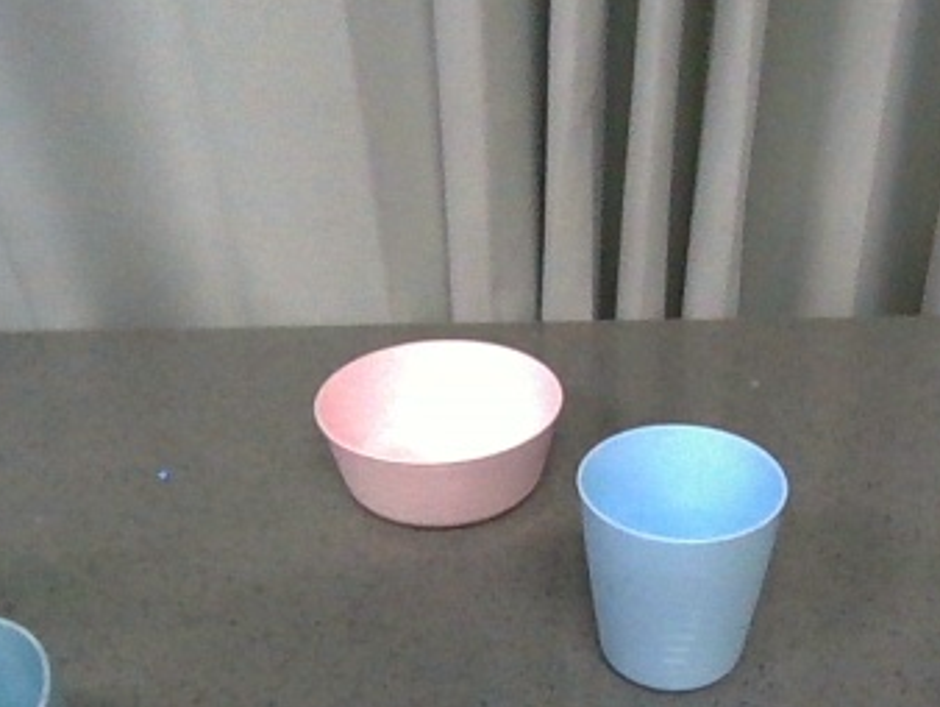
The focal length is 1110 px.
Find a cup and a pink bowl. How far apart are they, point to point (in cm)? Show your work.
Cup: at (685, 499), depth ≈ 44.6 cm
Pink bowl: at (438, 427), depth ≈ 59.4 cm
Gap in the image plane ≈ 11.9 cm
Depth gap = 59.4 − 44.6 = 14.8 cm
Distance = √(gap in the image plane² + depth gap²) = √(11.9² + 14.8²) = 19.0 cm
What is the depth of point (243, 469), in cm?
57.1
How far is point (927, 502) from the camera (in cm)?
53.9
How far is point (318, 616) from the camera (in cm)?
47.1
